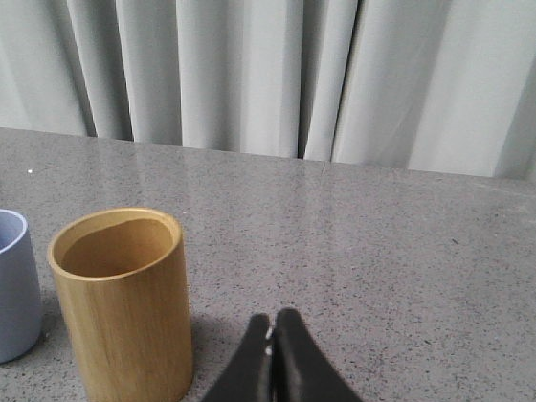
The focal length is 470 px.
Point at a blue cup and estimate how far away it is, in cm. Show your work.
Position in the image: (5, 310)
Endpoints: (5, 210), (5, 361)
Size in the image = 361 - 210 = 151 px
True size ≈ 11.7 cm
Distance from the camera = focal length × true size / size in the image = 470 × 11.7 / 151 = 36.4 cm
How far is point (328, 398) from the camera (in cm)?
7.5
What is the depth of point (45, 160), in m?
0.694
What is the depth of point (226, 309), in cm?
43.2
